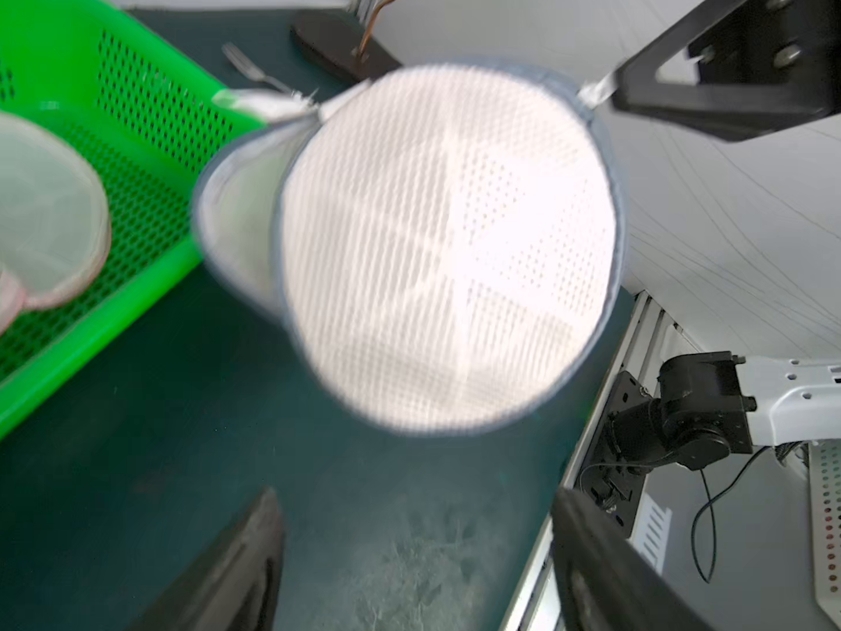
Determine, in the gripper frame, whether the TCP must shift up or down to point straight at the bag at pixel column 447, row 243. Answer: Up.
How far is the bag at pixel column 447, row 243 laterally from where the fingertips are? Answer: Right: 1.0 cm.
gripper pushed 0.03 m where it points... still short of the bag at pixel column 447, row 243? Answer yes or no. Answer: Yes.
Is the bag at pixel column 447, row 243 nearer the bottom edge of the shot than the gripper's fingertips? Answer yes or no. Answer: No.
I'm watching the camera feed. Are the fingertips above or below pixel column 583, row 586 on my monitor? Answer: Above.
